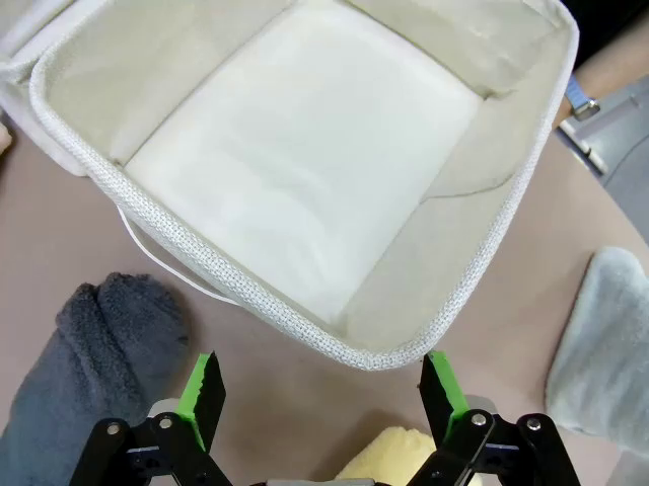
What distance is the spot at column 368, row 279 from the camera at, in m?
The spot at column 368, row 279 lies at roughly 0.259 metres from the camera.
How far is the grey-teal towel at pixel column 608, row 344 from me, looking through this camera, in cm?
Measured from the camera, the grey-teal towel at pixel column 608, row 344 is 22.6 centimetres away.
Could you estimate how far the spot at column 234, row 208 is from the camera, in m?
Along the camera's viewing axis, the spot at column 234, row 208 is 0.256 metres out.
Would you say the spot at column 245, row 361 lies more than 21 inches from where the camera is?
no
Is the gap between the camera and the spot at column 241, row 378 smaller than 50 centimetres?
yes
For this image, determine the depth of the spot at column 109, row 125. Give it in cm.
Along the camera's viewing axis, the spot at column 109, row 125 is 19.7 centimetres out.
